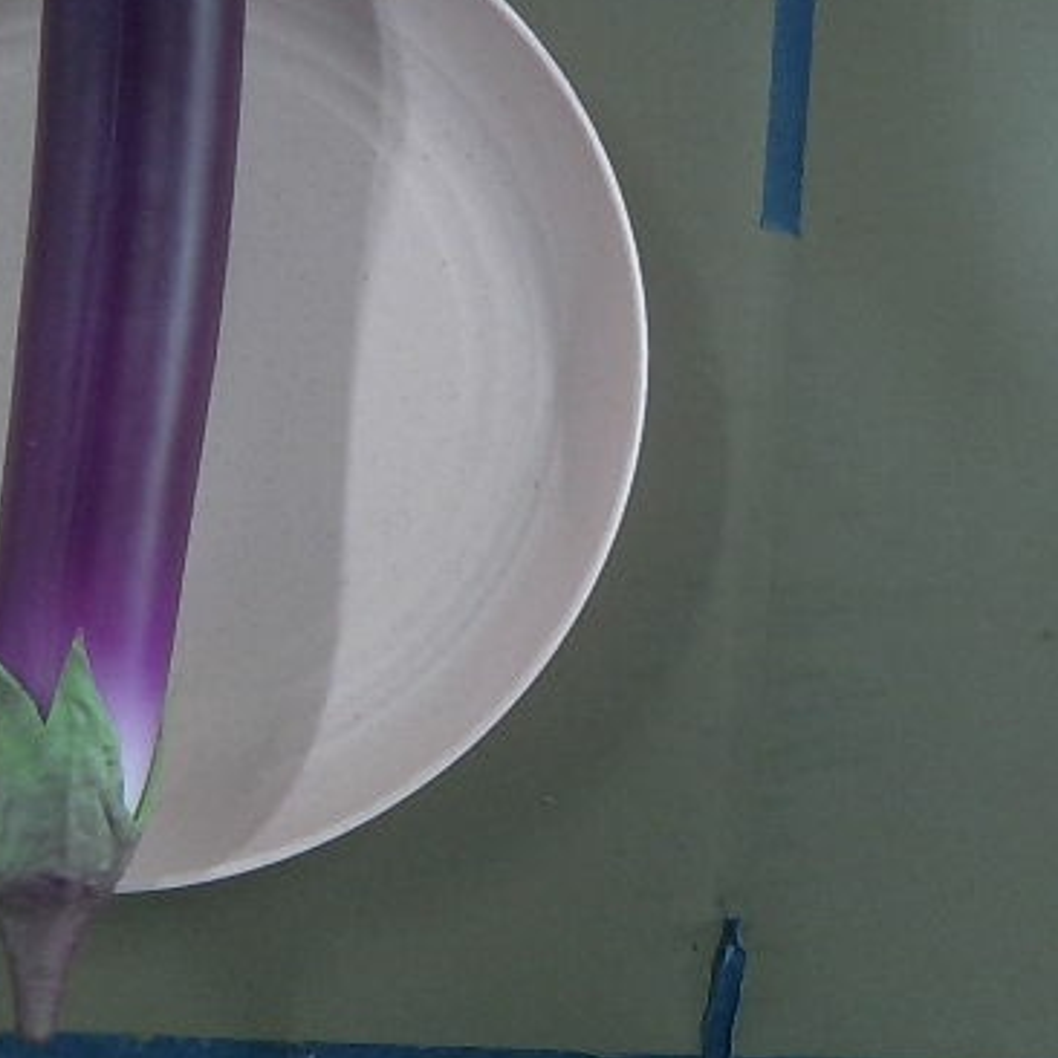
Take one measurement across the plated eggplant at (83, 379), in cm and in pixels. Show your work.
True size ≈ 3.8 cm
Opposite edges: (14, 373), (210, 392)
Size in the image = √((210 − 14)² + (392 − 373)²) = 197 px
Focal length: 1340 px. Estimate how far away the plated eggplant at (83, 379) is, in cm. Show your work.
Distance from the camera = focal length × true size ÷ size in the image = 1340 × 3.8 ÷ 197 = 25.8 cm
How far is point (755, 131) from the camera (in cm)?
33.8
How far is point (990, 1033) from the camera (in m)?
0.329
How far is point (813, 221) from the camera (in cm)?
33.8
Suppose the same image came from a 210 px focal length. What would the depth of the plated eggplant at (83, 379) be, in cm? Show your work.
Distance from the camera = focal length × true size ÷ size in the image = 210 × 3.8 ÷ 197 = 4.1 cm
